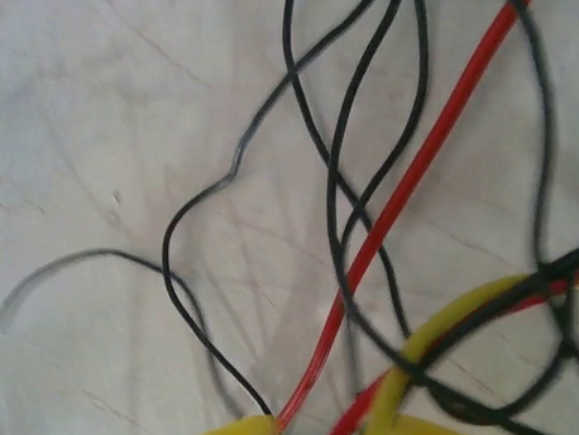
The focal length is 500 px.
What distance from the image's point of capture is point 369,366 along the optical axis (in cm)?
11.2

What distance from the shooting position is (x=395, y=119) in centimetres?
10.2

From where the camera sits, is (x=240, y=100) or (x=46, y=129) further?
(x=46, y=129)

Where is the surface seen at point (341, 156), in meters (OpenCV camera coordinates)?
(0.012, -0.013, 0.110)

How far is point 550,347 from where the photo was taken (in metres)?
0.09

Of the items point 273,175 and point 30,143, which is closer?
point 273,175

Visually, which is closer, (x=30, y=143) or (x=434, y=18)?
(x=434, y=18)

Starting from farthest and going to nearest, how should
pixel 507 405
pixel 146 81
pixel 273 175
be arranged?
pixel 146 81, pixel 273 175, pixel 507 405

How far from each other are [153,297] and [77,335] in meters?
0.05

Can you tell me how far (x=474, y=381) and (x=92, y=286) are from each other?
126 millimetres

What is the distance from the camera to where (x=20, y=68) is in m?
0.17

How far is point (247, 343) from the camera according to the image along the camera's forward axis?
0.13 metres

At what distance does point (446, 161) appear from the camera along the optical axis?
3.81 inches

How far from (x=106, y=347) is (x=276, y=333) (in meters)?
0.07

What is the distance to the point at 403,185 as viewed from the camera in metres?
0.10

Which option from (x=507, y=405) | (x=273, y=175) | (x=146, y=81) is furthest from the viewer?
(x=146, y=81)

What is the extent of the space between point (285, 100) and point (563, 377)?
8.2cm

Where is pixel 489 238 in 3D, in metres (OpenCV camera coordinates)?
(0.039, 0.004, 0.094)

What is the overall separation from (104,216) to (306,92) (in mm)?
83

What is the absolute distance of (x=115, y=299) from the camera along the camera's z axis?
0.533 ft

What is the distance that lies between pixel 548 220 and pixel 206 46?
8.9 centimetres

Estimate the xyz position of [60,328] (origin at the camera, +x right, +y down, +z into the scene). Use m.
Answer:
(-0.084, 0.041, 0.184)

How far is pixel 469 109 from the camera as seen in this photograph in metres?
0.09
